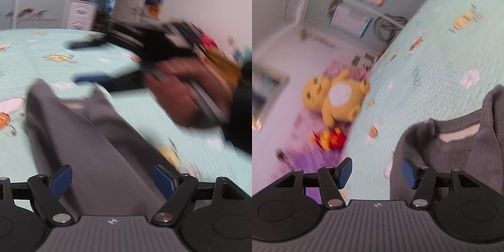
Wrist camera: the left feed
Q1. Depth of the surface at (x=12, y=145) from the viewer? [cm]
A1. approximately 23.3 centimeters

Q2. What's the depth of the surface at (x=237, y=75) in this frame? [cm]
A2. approximately 129.9 centimeters

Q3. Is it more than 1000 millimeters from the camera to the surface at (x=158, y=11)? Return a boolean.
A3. true

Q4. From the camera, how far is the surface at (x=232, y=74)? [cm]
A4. approximately 133.1 centimeters

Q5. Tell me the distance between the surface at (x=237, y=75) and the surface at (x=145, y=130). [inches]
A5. approximately 56.0 inches

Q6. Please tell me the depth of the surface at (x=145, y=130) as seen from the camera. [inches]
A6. approximately 15.0 inches

